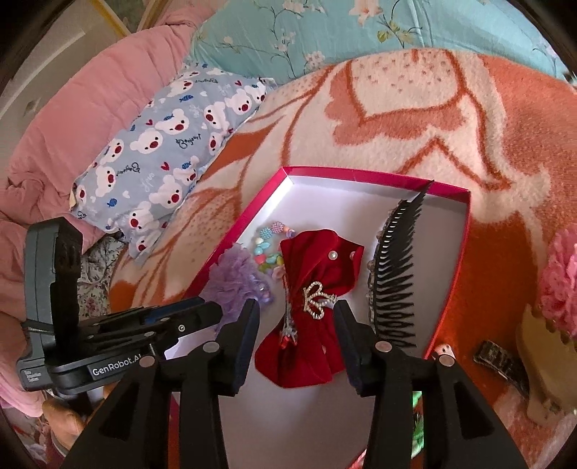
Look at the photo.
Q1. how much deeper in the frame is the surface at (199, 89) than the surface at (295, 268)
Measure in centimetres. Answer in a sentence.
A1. Along the optical axis, the surface at (199, 89) lies beyond the surface at (295, 268) by 22 cm.

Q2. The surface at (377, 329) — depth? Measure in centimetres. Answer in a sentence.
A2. The photo places the surface at (377, 329) at a depth of 13 cm.

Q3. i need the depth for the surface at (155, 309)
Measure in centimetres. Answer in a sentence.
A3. The distance between the lens and the surface at (155, 309) is 16 cm.

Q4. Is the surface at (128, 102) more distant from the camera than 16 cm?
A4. Yep.

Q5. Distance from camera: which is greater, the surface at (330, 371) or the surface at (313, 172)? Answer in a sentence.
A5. Looking at the surface at (330, 371) and the surface at (313, 172), the one further back is the surface at (313, 172).

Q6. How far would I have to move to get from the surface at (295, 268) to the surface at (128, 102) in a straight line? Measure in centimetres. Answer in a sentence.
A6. distance from the surface at (295, 268) to the surface at (128, 102) is roughly 61 cm

